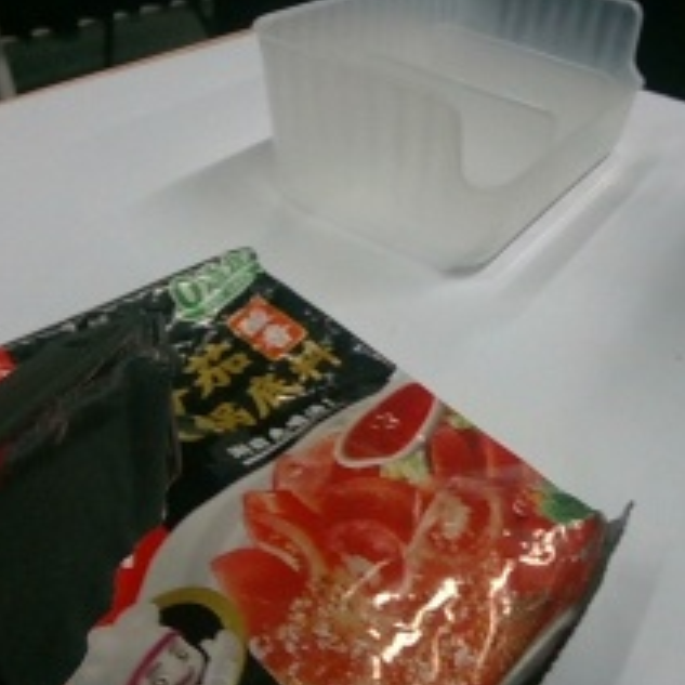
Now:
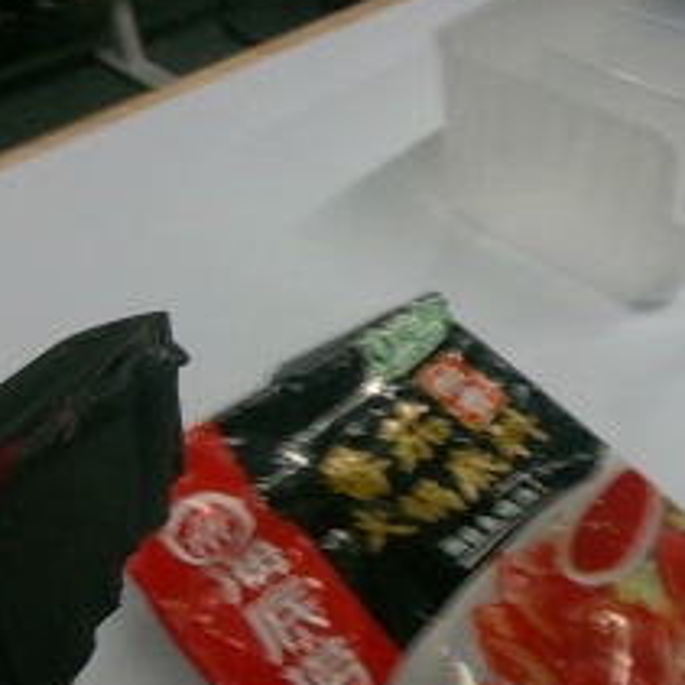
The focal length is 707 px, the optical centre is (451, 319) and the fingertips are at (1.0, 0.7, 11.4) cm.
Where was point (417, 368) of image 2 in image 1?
[223, 311]
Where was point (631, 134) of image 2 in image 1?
[423, 101]
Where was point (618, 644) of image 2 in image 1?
[376, 508]
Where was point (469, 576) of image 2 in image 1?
[248, 471]
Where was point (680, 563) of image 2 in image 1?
[447, 450]
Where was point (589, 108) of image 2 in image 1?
[384, 77]
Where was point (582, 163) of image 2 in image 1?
[386, 136]
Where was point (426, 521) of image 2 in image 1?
[214, 431]
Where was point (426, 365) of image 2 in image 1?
[233, 309]
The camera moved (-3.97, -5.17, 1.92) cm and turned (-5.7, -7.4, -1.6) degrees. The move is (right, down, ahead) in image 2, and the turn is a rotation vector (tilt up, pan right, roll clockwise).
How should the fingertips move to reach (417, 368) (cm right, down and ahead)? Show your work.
Match in image 1: (223, 311)
Lens distortion: small
Without the rotation = (223, 311) rotated by (5.7, 7.4, 1.6) degrees = (321, 237)
Disparity in y = 237 - 368 = -131 px
Pixels from centre = 237 - 319 = -82 px
Depth = (focal length × move down - pixels from centre × move ahead) / disparity = (707 × (-5.17) - (-82) × 1.92) / (-131) = (-3655.19 - (-157.44)) / (-131) = -3497.75 / (-131) = 26.7 cm
Right of the camera = (x - centre x) × depth / focal length = (417 - 451) × 26.7 / 707 = -1.3 cm
Down from the camera = (y - centre y) × depth / focal length = (368 - 319) × 26.7 / 707 = 1.9 cm
From the fingertips = (right, down, depth) - fingertips = (-1.3, 1.9, 26.7) - (1.0, 0.7, 11.4) = (-2.3, 1.2, 15.3) cm
Between the fingers? no
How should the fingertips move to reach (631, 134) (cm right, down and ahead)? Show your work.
Match in image 1: (423, 101)
Lens distortion: small
Without the rotation = (423, 101) rotated by (5.7, 7.4, 1.6) degrees = (523, 21)
Disparity in y = 21 - 134 = -113 px
Pixels from centre = 21 - 319 = -298 px
Depth = (focal length × move down - pixels from centre × move ahead) / disparity = (707 × (-5.17) - (-298) × 1.92) / (-113) = (-3655.19 - (-572.16)) / (-113) = -3083.03 / (-113) = 27.3 cm
Right of the camera = (x - centre x) × depth / focal length = (631 - 451) × 27.3 / 707 = 7.0 cm
Down from the camera = (y - centre y) × depth / focal length = (134 - 319) × 27.3 / 707 = -7.1 cm
From the fingertips = (right, down, depth) - fingertips = (7.0, -7.1, 27.3) - (1.0, 0.7, 11.4) = (6.0, -7.8, 15.9) cm
Between the fingers? no
